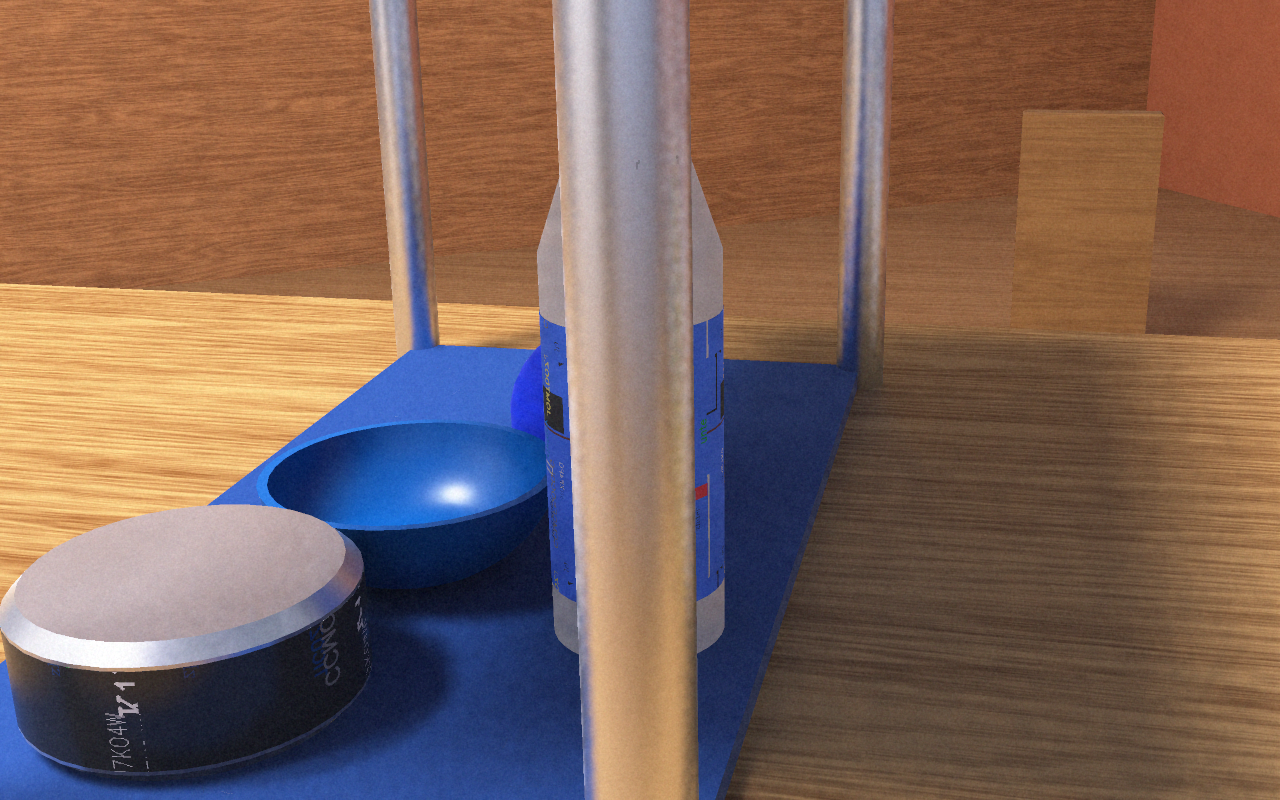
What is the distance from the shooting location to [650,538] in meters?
0.22

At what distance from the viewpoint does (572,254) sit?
0.21 m

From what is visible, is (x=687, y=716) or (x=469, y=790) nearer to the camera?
(x=687, y=716)

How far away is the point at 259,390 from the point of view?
62.3cm

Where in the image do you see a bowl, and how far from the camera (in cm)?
[417, 492], 46.8 cm

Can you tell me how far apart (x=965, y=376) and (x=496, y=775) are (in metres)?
0.34

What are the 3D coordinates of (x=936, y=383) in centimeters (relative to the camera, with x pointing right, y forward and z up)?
(12.2, 61.1, 0.7)

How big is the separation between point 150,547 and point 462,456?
0.12 metres

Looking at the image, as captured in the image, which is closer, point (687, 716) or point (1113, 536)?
point (687, 716)

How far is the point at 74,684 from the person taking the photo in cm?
32.4

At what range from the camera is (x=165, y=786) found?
332 mm

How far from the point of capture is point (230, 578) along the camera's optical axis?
352mm

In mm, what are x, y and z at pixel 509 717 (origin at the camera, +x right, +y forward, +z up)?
(-31, 357, -76)

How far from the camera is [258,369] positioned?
65.1 cm

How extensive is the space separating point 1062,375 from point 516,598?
29.8 centimetres

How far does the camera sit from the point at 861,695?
0.38 m

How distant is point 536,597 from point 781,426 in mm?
158

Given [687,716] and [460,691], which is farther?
[460,691]
